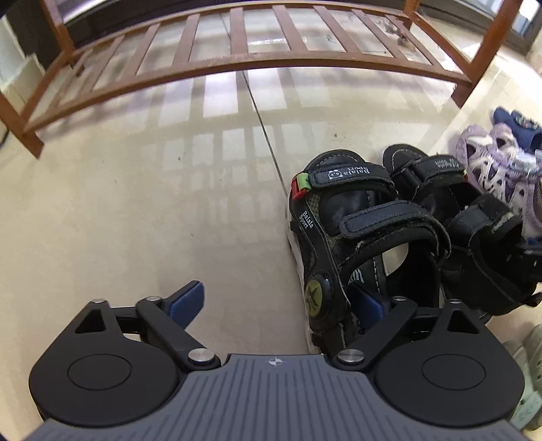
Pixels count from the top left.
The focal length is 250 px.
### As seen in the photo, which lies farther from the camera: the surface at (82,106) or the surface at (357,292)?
the surface at (82,106)

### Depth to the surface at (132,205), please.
approximately 238 mm

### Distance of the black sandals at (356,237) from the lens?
approximately 132 mm

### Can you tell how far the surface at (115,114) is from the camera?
approximately 289 mm

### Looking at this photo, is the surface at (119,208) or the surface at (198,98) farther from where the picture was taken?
the surface at (198,98)

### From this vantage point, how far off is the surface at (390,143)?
approximately 272 mm

